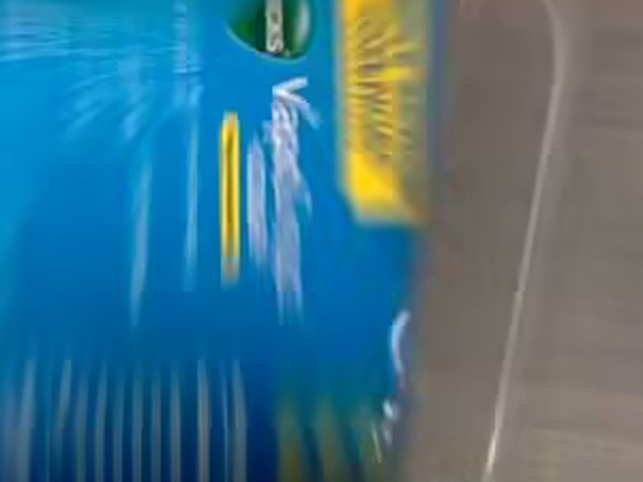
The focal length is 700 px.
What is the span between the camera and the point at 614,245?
0.18 meters

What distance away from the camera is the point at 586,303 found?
182 millimetres

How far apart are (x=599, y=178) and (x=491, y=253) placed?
2.8 cm

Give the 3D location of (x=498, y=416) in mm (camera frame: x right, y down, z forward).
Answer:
(44, 46, 190)

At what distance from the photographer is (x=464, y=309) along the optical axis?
17.9 cm

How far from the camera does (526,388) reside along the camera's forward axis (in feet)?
0.62

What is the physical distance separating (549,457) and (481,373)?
32mm

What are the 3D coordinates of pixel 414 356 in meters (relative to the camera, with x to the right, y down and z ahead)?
(0.022, 0.029, 0.181)

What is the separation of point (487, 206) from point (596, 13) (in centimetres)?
4.5

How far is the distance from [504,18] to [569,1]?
1.3cm

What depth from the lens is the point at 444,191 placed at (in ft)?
0.55

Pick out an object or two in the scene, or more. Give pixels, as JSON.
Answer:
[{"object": "blue box", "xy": [168, 309]}]

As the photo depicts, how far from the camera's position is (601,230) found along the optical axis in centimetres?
17.6

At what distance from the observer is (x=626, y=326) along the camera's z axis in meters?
0.18

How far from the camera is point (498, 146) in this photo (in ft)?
0.55
